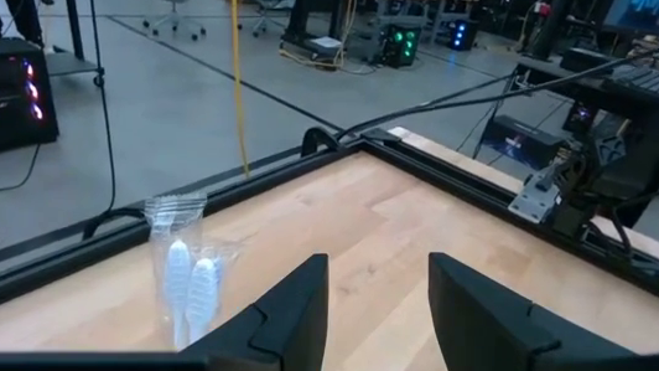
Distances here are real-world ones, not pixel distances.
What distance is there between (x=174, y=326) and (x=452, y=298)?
149 mm

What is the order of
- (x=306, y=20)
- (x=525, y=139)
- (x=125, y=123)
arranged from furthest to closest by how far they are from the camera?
(x=306, y=20) → (x=525, y=139) → (x=125, y=123)

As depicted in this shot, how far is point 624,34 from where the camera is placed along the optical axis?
106.4cm

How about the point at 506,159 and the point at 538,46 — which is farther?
the point at 506,159

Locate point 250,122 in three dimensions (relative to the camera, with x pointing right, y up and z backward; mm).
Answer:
(-559, 449, -2893)

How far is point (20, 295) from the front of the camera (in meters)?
0.36

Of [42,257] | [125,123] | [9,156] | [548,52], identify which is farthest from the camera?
[125,123]

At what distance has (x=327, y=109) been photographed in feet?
10.93

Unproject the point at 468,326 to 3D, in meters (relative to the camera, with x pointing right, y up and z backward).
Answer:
(0.028, -0.028, -0.079)

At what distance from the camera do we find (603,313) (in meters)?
0.48

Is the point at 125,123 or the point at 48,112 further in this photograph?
the point at 125,123

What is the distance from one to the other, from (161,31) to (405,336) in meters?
4.86

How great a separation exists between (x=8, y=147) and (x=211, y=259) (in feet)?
8.22

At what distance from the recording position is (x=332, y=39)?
15.375 feet

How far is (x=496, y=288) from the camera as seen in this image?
8.0 centimetres

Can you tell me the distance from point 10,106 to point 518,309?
2.58 metres

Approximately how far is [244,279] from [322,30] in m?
4.84

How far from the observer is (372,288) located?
0.45 metres

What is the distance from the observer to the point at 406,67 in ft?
16.37

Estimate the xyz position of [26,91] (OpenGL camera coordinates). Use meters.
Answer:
(-1.533, 0.476, -2.060)

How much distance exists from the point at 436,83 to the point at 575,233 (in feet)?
14.10

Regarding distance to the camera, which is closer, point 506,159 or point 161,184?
point 161,184

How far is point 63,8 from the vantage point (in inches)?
124.88
